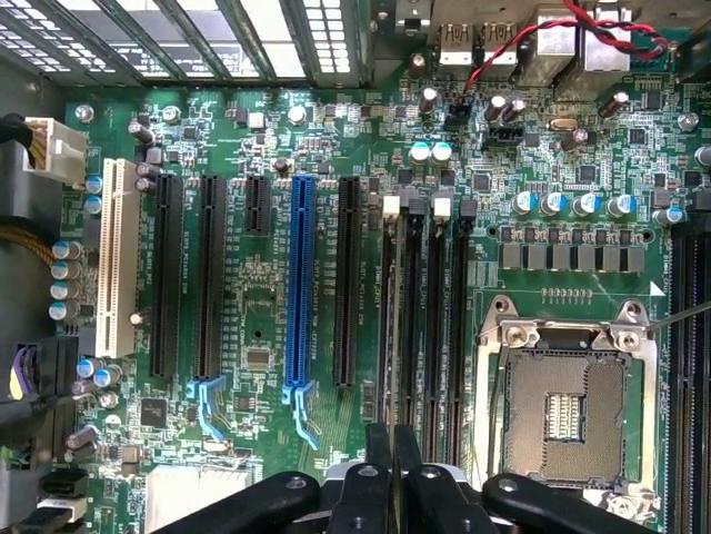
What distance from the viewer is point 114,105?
0.667 ft

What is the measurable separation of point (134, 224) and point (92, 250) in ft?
0.083

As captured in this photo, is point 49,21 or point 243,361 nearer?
point 49,21

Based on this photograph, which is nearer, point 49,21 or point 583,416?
point 49,21

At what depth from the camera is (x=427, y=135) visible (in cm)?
19.6

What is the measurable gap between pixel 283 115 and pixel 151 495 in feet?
0.589

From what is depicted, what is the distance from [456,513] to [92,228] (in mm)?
194

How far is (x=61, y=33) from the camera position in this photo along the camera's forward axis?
0.161 m

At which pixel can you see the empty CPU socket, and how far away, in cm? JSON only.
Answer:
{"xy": [567, 412], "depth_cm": 18.8}

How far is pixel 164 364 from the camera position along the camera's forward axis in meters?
0.191

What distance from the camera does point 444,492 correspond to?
0.092m

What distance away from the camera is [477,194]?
194mm

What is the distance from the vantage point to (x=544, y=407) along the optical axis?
0.189 meters

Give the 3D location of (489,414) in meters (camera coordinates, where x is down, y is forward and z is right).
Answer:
(0.062, 0.190, 0.059)

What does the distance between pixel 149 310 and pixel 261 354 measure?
5.4 centimetres

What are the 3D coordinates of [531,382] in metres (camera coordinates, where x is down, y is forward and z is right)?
(0.048, 0.189, 0.077)

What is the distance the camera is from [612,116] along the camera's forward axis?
0.190 m

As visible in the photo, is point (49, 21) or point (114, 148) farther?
point (114, 148)
